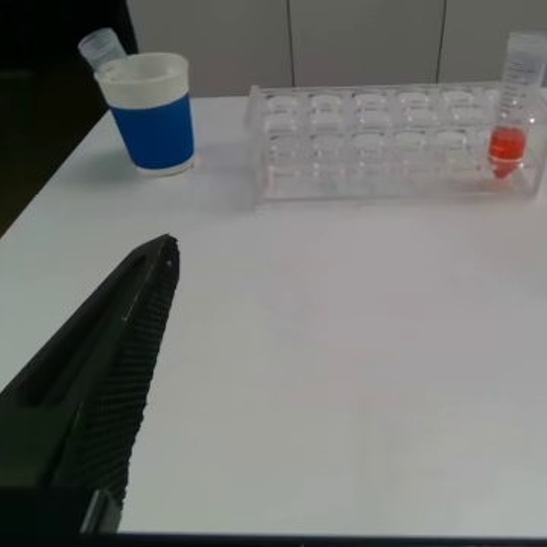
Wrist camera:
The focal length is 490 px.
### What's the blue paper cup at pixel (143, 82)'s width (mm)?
My estimate is 64 millimetres.

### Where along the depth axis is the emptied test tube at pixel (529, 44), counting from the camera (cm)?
Somewhere near 34.5 centimetres.

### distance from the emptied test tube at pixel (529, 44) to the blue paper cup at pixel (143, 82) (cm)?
Somewhere around 29.5 centimetres.

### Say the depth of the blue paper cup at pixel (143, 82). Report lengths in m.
I'd say 0.395 metres.

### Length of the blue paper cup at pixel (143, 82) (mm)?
Around 107 millimetres long.

